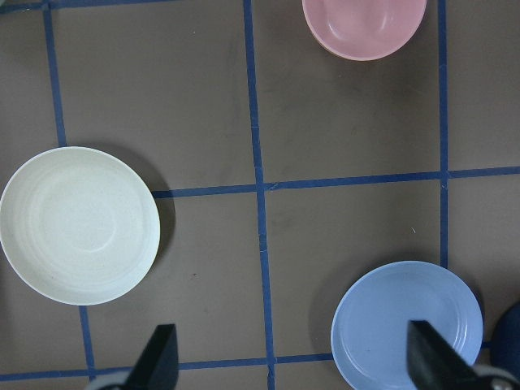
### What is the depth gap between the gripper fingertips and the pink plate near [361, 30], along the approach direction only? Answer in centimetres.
31.9 centimetres

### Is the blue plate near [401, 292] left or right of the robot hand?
Right

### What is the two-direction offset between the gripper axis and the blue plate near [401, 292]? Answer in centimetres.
17.4 centimetres to the right / 10.4 centimetres down

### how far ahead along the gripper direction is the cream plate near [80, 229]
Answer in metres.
0.327 metres

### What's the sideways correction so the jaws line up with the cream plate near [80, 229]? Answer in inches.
9.8 inches to the left

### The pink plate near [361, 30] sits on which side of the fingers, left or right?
Right

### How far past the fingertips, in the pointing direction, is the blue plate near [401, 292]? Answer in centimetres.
33.4 centimetres

